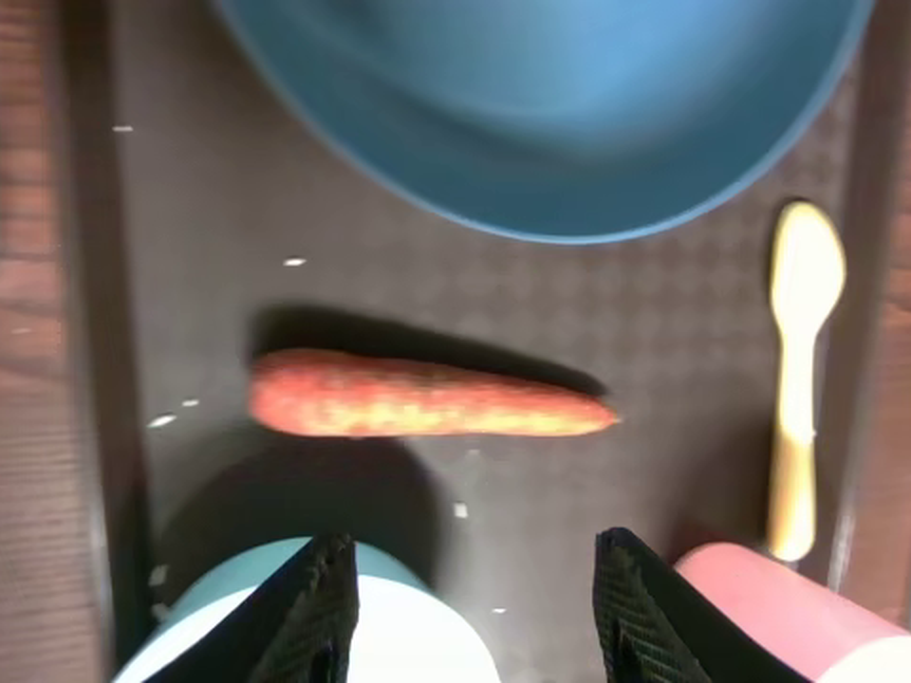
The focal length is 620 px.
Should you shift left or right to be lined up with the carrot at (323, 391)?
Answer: Confirmed: left.
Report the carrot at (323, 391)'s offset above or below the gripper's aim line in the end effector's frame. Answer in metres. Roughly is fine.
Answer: The up/down offset of the carrot at (323, 391) from the tool axis, in gripper coordinates, is 0.02 m down.
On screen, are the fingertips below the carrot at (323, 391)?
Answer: Yes.
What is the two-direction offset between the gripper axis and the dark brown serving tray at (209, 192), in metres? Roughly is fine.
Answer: Move the gripper 0.08 m left and 0.03 m up.
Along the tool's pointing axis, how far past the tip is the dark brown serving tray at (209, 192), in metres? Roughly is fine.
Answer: I'd say 0.12 m.
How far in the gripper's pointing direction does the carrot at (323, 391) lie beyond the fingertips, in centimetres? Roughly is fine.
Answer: Around 9 cm to go.
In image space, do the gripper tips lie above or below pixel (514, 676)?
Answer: In the 2D image, the gripper tips are above pixel (514, 676).
